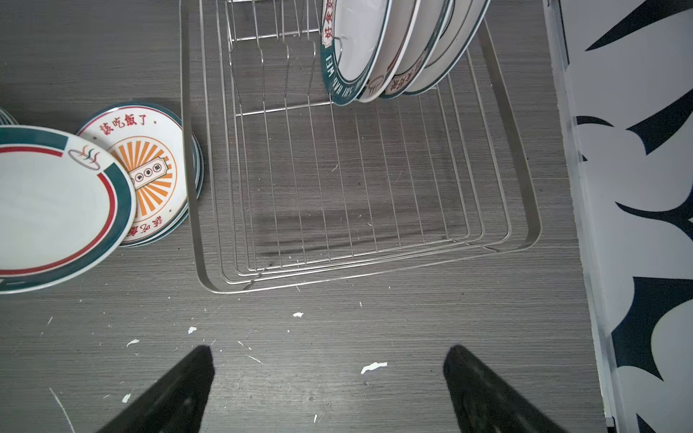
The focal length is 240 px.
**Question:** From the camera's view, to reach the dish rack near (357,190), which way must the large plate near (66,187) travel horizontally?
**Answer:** right

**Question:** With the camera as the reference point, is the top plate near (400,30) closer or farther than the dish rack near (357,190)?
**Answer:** closer

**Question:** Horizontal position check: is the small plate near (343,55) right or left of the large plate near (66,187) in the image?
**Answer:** right

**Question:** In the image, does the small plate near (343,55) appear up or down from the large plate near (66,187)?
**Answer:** up

